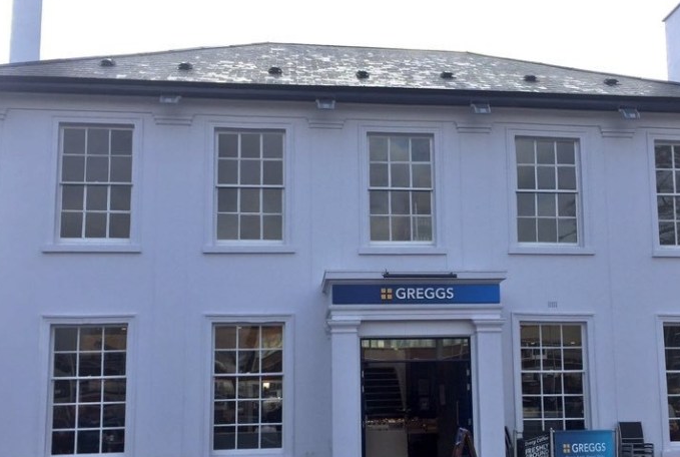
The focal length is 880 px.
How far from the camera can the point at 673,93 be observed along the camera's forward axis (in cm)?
1631

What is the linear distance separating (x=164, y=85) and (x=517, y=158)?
6286 millimetres

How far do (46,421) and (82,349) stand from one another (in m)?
1.25

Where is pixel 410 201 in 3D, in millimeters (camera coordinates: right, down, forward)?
(1241, -469, 15494)

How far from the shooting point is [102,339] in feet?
48.5

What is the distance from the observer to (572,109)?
618 inches

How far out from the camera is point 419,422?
721 inches

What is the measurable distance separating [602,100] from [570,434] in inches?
231

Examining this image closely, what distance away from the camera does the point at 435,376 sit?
57.9 feet

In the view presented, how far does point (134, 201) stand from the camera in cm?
1506

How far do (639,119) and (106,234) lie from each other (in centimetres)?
970

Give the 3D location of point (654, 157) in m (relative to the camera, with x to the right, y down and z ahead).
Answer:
(5.81, -1.31, 15.94)

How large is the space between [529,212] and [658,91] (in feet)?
11.8

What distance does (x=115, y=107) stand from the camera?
1523 centimetres

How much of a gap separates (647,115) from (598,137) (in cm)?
104

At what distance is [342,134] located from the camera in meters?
15.5

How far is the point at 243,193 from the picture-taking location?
604 inches

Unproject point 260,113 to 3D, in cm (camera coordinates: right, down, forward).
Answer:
(-137, -199, 1541)
